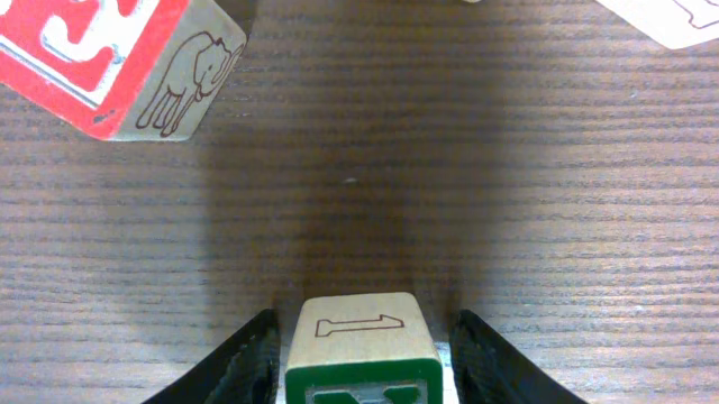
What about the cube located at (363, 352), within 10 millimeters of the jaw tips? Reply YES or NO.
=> NO
